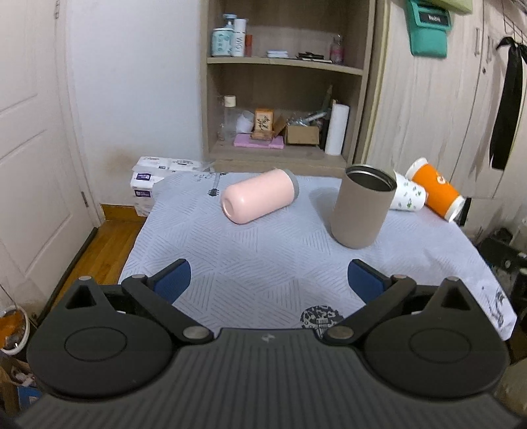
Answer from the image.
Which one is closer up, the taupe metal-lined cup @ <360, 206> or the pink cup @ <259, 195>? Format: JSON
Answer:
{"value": "taupe metal-lined cup"}
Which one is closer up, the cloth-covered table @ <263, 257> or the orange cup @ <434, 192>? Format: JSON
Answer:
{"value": "cloth-covered table"}
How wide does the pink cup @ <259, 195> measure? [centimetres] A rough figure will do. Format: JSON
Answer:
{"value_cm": 6}
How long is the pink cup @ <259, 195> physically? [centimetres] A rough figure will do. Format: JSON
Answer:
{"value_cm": 12}
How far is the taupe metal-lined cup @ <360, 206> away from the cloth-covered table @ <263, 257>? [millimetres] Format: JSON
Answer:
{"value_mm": 140}
